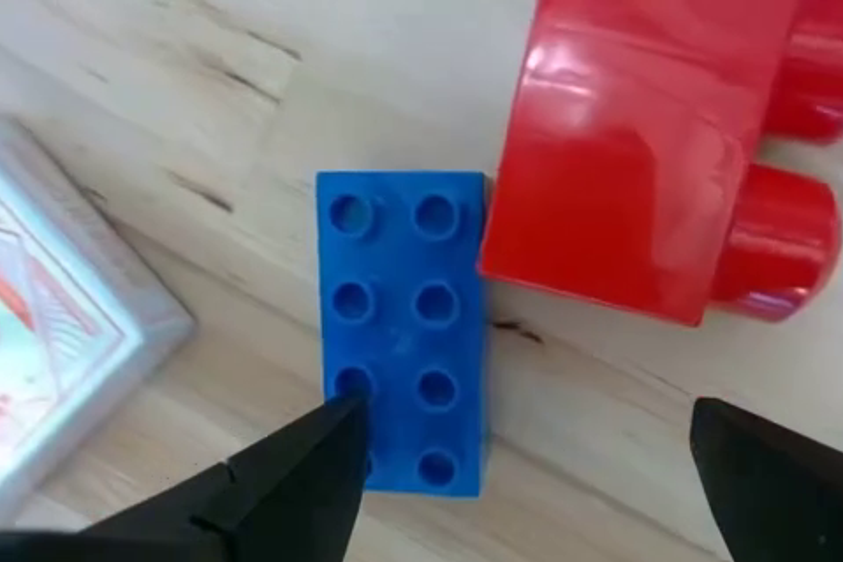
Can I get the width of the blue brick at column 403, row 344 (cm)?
Around 3.1 cm across.
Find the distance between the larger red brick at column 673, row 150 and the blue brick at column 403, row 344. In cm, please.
5.7 cm or so.
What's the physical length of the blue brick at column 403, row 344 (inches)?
Around 2.4 in, longest side.
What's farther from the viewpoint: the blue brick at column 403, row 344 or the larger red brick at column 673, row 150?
the blue brick
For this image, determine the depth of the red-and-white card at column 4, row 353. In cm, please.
It's about 11.8 cm away.
